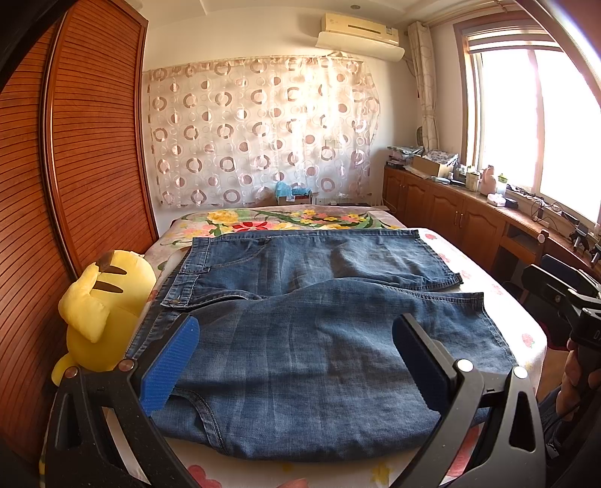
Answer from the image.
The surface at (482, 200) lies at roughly 4 feet from the camera.
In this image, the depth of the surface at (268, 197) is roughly 7 feet.
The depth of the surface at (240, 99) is 5 feet.
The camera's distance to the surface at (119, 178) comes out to 3 feet.
